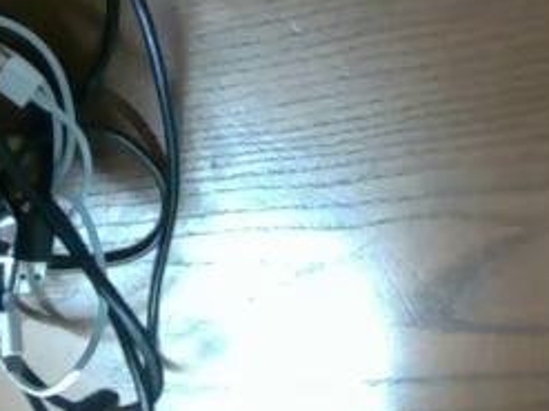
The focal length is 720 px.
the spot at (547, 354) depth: 33 centimetres
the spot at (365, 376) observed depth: 34 centimetres
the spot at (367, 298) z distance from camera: 32 centimetres
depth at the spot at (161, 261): 31 centimetres
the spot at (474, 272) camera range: 31 centimetres
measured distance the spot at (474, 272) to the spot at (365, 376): 7 centimetres
